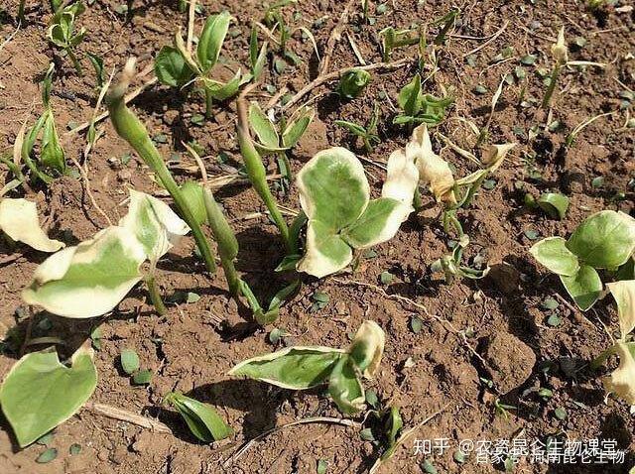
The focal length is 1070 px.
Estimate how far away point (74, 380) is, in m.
0.415
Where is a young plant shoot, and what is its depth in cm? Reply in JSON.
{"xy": [152, 156], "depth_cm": 41.2}
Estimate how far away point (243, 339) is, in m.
0.470
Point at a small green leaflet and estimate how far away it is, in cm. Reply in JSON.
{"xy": [199, 417], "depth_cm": 43.3}
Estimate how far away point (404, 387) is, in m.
0.464
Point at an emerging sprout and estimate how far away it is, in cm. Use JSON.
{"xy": [322, 367], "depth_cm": 42.3}
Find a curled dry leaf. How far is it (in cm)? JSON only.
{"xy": [431, 166], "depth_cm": 46.8}
